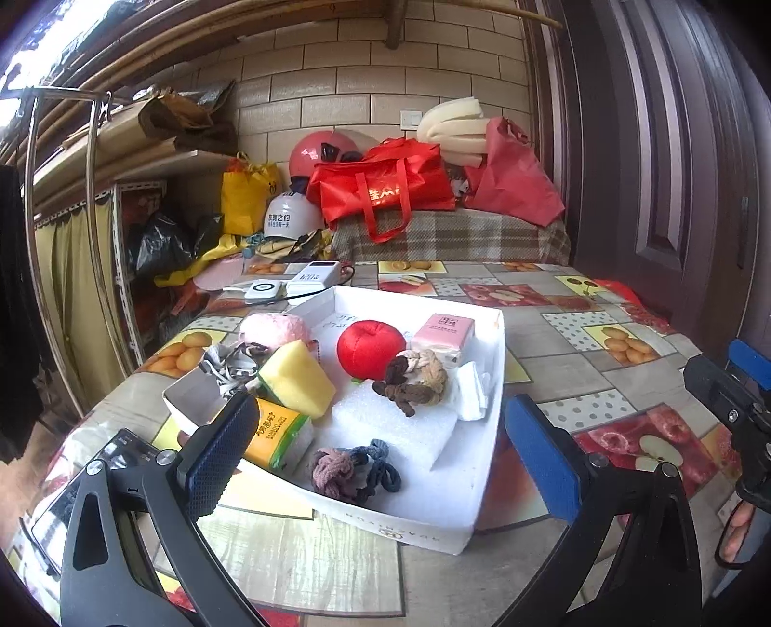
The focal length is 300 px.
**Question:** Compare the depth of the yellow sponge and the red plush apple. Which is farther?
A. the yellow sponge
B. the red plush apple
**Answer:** B

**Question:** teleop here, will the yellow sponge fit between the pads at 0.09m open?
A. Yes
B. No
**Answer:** A

